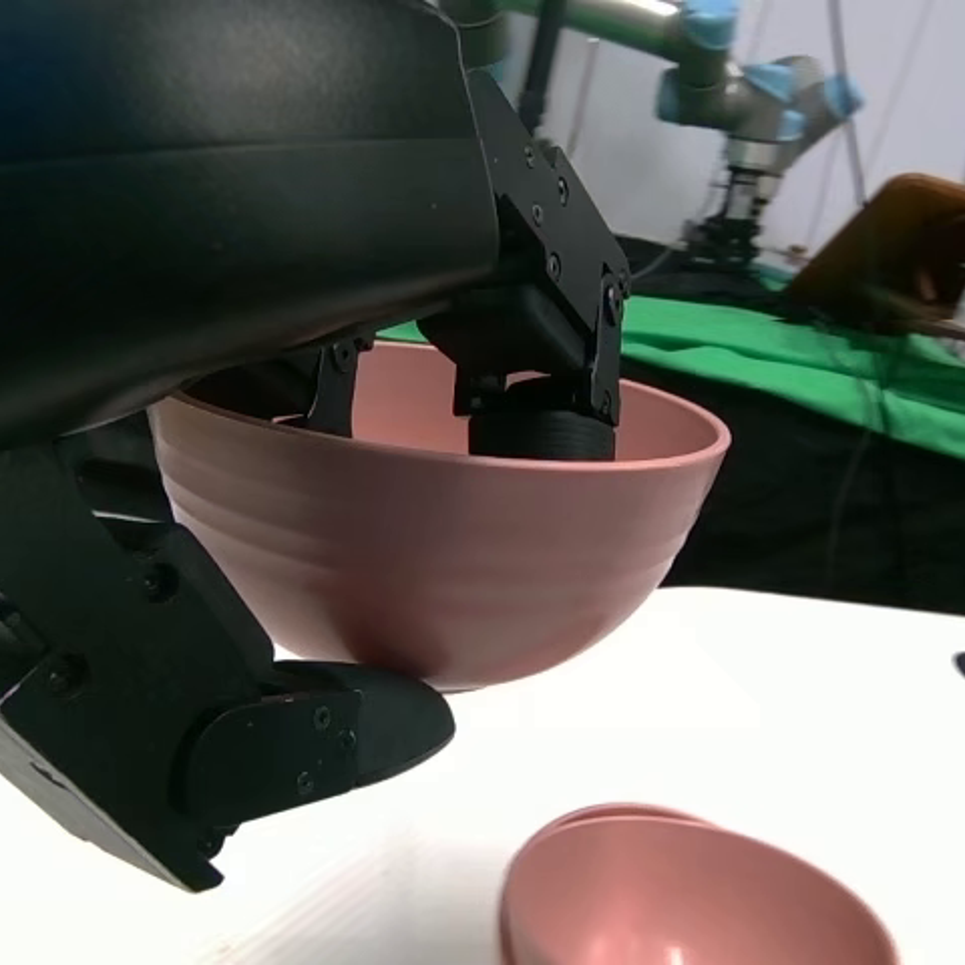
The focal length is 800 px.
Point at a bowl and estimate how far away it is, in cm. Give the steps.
Location: (630, 889)
Edges: (505, 888), (845, 888)
Apparent span = 845 - 505 = 340 px
Real span: about 11.7 cm
Distance from the camera = focal length * real span / apparent span = 800 * 11.7 / 340 = 27.5 cm
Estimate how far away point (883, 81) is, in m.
2.057
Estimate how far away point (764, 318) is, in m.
1.133
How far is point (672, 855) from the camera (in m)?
0.292
